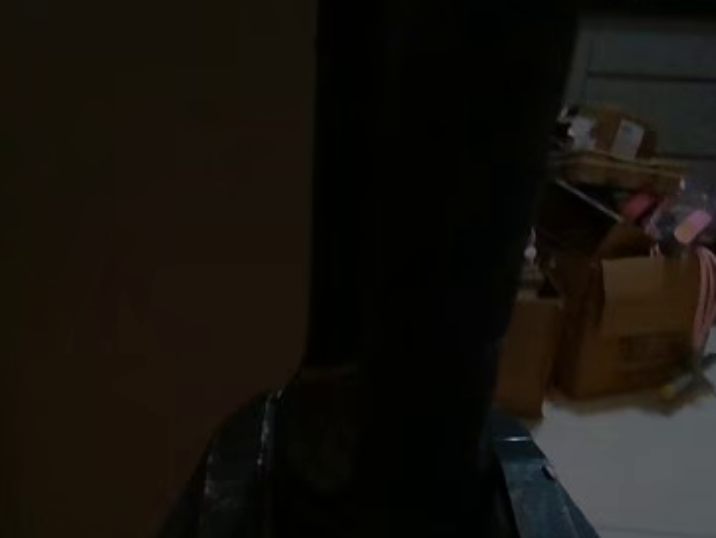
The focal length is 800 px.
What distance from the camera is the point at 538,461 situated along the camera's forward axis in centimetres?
8.7

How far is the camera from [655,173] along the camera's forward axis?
1.54 metres

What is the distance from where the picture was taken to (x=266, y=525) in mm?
76

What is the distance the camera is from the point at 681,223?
141.4 cm

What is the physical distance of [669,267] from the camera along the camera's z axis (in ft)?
4.68

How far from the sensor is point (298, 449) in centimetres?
7.7

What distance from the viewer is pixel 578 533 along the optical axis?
7.6 centimetres

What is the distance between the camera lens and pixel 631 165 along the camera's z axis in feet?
5.04
